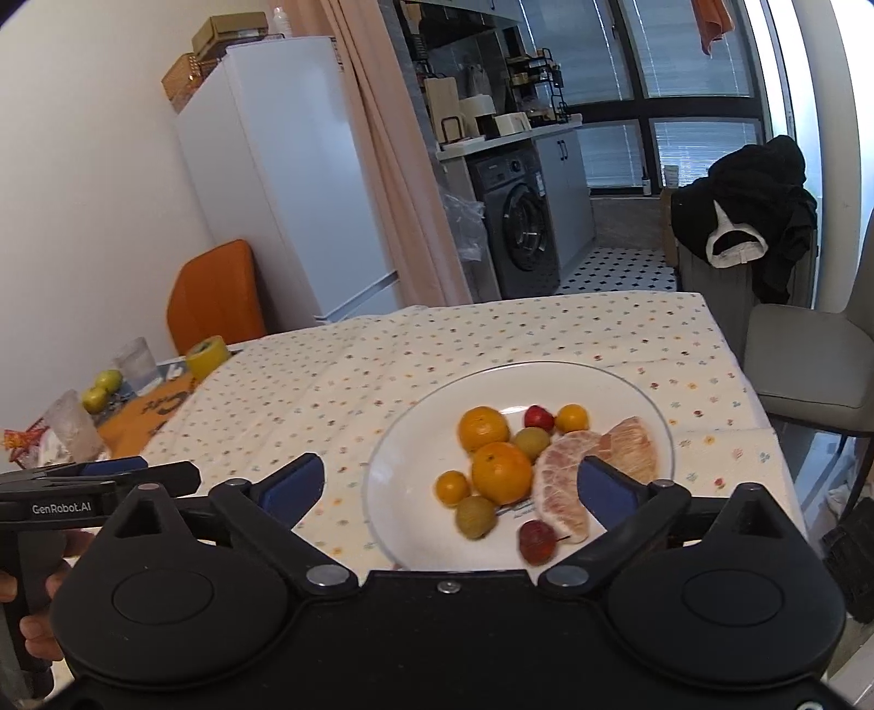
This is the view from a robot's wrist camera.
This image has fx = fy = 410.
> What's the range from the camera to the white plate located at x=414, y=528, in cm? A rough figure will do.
25 centimetres, roughly.
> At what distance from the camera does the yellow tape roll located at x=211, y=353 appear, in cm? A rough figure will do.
It's about 60 centimetres away.
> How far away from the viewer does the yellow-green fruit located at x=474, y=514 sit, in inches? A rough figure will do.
The depth is 9 inches.
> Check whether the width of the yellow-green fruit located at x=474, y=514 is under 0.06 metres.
Yes
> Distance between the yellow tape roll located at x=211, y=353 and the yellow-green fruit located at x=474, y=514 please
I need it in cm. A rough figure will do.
Estimated: 56 centimetres.
